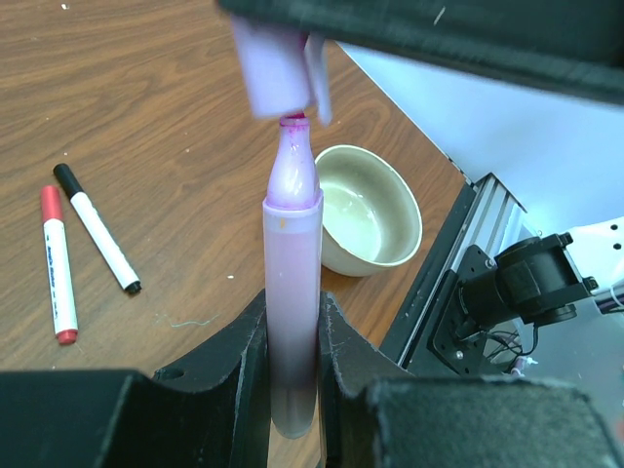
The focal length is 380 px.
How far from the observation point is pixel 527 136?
24.23 inches

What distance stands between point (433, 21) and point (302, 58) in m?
0.03

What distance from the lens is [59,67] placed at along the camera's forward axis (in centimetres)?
35.3

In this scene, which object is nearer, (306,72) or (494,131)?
(306,72)

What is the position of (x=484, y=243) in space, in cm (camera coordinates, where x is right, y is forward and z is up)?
(25.4, 57.9, -0.9)

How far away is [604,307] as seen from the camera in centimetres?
66.0

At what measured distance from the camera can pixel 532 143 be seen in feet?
2.03

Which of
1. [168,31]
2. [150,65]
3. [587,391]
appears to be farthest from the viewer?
[168,31]

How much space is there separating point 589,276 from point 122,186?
0.44 m

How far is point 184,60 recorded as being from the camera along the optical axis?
436 mm

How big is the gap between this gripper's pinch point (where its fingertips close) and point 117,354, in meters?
0.20

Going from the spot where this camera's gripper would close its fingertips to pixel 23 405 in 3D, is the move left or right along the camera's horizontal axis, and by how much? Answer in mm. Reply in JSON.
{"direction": "left", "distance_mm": 17}

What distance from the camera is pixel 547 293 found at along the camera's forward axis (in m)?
0.38

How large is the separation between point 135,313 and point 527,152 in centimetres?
62.8

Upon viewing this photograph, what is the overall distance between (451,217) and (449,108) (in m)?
0.21

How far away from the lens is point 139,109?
0.38 metres

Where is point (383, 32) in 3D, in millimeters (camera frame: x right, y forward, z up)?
(12, 66, 36)

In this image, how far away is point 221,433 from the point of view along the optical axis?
64 mm

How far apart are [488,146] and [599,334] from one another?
0.36 metres

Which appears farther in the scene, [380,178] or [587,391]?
[380,178]

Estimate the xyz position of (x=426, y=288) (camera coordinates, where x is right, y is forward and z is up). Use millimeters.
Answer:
(137, 480, -64)

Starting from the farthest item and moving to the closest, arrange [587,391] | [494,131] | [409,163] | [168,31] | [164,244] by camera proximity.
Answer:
1. [494,131]
2. [409,163]
3. [168,31]
4. [164,244]
5. [587,391]

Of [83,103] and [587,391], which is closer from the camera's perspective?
[587,391]

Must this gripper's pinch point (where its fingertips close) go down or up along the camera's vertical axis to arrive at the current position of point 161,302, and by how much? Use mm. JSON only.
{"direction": "down", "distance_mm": 29}

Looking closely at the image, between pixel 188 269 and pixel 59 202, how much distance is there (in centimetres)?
11.2

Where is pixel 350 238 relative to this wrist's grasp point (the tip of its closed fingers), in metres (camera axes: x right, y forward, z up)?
(0.045, 0.290, 0.023)

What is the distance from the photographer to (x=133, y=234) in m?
0.32
